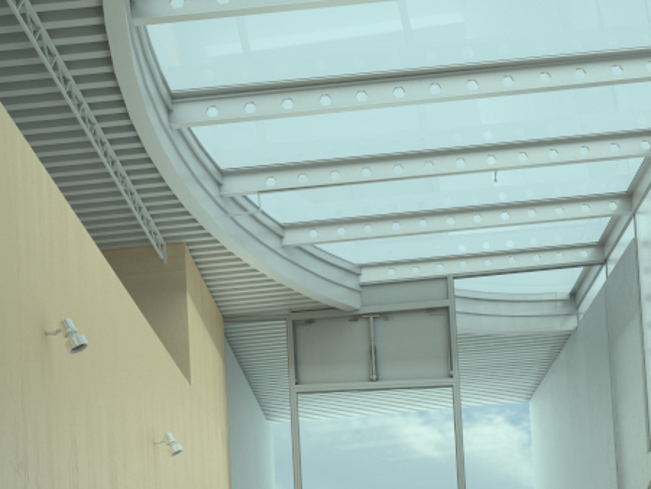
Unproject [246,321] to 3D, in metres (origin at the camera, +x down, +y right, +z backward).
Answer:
(0.95, -0.96, -15.48)

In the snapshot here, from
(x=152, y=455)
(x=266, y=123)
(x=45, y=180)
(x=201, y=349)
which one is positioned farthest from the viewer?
(x=201, y=349)

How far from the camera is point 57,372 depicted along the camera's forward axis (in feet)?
23.1

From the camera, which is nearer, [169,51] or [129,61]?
[129,61]

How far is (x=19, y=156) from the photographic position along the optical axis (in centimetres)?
681

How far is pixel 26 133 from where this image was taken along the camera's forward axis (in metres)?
9.97

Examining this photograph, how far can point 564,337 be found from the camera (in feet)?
50.0

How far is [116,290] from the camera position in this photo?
8.96 meters

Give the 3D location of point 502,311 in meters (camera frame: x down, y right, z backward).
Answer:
(0.79, 2.17, -15.40)

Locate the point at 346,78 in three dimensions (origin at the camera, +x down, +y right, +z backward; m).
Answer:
(-1.27, 0.19, -10.71)

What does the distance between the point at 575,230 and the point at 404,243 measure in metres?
2.05

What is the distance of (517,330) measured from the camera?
15.3 metres

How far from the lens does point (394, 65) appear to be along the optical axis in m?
10.6

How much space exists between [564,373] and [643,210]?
2530mm

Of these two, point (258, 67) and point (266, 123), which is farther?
point (266, 123)

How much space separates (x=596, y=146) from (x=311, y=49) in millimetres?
3460

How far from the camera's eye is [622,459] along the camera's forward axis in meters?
14.3

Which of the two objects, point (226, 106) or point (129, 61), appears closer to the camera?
point (129, 61)

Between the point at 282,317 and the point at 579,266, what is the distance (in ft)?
12.2

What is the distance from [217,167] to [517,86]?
9.95ft

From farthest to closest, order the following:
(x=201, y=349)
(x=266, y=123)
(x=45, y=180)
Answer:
(x=201, y=349)
(x=266, y=123)
(x=45, y=180)

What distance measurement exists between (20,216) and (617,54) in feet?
19.0

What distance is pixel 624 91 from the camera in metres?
11.5
